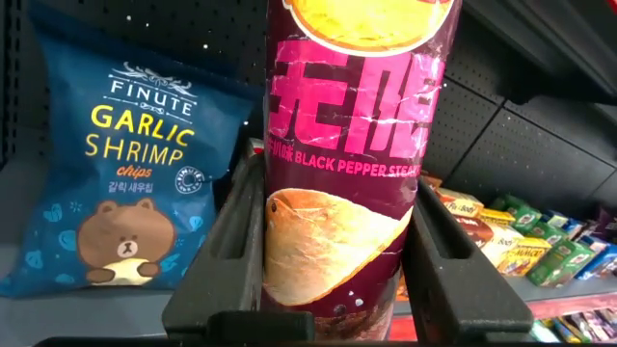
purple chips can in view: Yes
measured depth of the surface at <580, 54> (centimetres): 40
